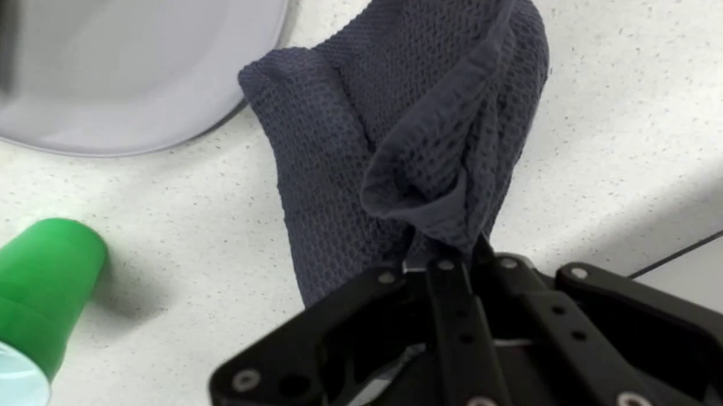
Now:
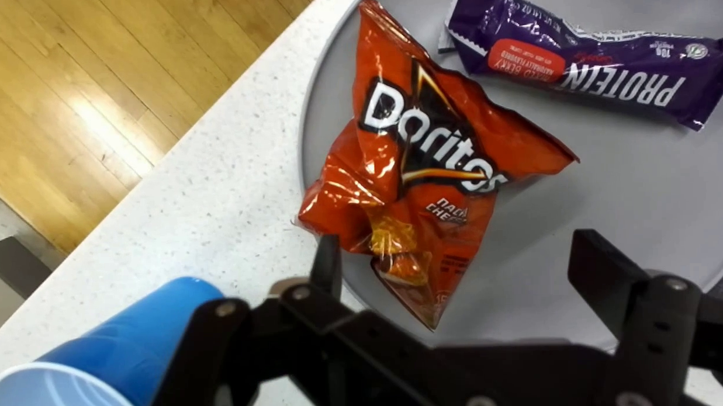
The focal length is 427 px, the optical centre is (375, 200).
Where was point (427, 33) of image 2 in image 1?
out of view
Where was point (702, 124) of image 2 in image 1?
out of view
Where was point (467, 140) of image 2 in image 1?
out of view
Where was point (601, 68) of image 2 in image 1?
out of view
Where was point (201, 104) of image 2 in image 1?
out of view
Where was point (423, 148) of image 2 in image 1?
out of view
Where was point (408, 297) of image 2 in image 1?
out of view
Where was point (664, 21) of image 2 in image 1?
out of view
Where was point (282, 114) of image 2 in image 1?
out of view
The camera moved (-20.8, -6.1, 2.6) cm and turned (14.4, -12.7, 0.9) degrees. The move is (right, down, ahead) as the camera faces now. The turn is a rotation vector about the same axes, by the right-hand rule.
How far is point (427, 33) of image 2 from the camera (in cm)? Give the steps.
Match in image 1: out of view, so can't triangulate
Depth by eye ≈ 23.7 cm
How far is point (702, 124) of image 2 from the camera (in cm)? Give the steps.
Match in image 1: out of view, so can't triangulate
Depth by eye ≈ 22.7 cm
